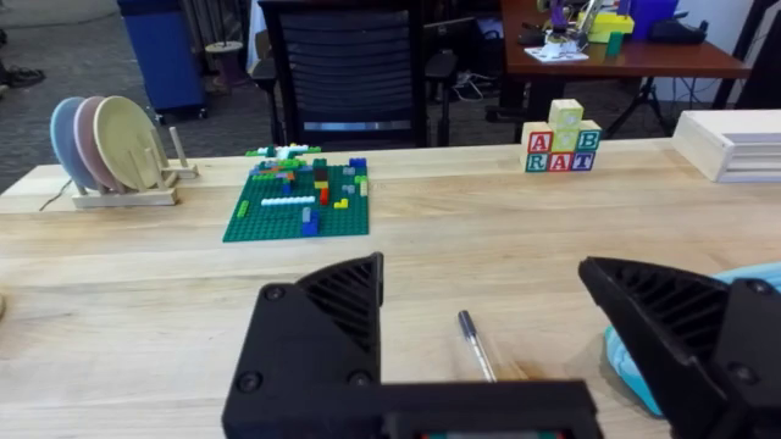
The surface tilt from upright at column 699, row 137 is 1 deg.
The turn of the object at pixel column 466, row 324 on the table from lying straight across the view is 75 deg.
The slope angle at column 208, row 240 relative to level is 0 deg.
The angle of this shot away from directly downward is 55 deg.
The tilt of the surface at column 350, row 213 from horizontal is 3 deg.
